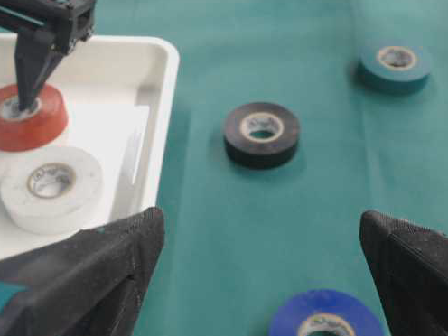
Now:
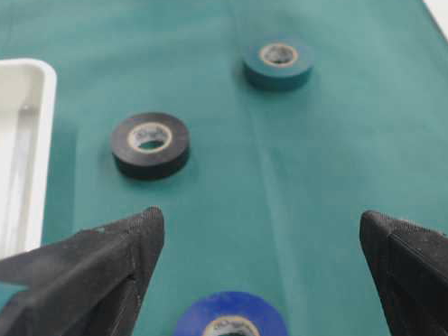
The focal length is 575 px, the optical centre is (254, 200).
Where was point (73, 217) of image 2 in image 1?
[181, 194]
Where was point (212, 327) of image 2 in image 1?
[308, 323]
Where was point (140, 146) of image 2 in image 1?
[251, 134]
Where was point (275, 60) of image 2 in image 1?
[391, 63]
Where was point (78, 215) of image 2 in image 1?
[185, 193]
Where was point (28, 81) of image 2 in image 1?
[151, 60]
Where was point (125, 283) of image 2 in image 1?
on the gripper
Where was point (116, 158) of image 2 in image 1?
[226, 143]
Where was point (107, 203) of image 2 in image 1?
[215, 186]
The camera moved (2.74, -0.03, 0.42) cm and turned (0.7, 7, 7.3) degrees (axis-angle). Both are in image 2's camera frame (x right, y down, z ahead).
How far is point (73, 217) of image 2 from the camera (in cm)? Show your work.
Same point in image 1: (181, 194)
Lens distortion: small
Without the rotation = (181, 194) rotated by (-0.7, -7, -7.3) degrees = (109, 215)
Parallax in x = 109 - 73 = 36 px
Pixels from centre = 109 - 254 = -145 px
Depth = (focal length × move right - pixels from centre × move ahead) / parallax = (575 × 2.74 - (-145) × 0.42) / 36 = (1575.5 - (-60.9)) / 36 = 1636.4 / 36 = 45.5 cm
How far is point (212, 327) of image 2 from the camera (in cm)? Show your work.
Same point in image 1: (308, 323)
Lens distortion: small
Without the rotation = (308, 323) rotated by (-0.7, -7, -7.3) degrees = (253, 326)
Parallax in x = 253 - 212 = 41 px
Pixels from centre = 253 - 254 = -1 px
Depth = (focal length × move right - pixels from centre × move ahead) / parallax = (575 × 2.74 - (-1) × 0.42) / 41 = (1575.5 - (-0.42)) / 41 = 1575.92 / 41 = 38.4 cm
